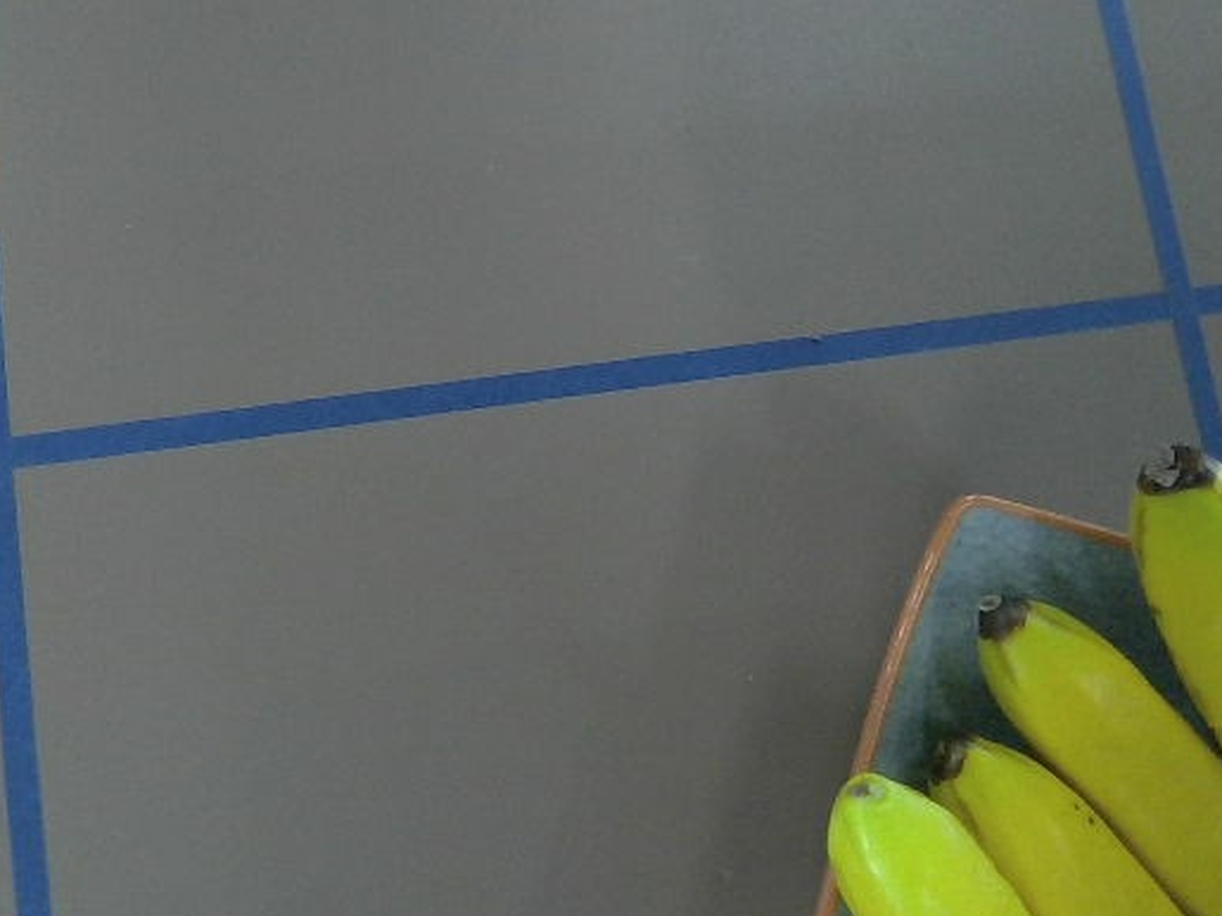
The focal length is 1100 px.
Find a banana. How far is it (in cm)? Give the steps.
Pixel: (1080, 883)
Edge pixels: (1020, 893), (1103, 822)
Size in the image = √((1103 - 1020)² + (893 - 822)²) = 109 px
Physical size ≈ 2.9 cm
Depth = focal length · physical size / size in the image = 1100 · 2.9 / 109 = 29.3 cm
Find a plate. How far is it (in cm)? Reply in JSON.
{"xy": [993, 544], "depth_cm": 30.5}
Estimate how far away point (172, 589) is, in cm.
34.5
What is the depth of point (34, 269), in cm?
35.7
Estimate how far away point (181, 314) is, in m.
0.358
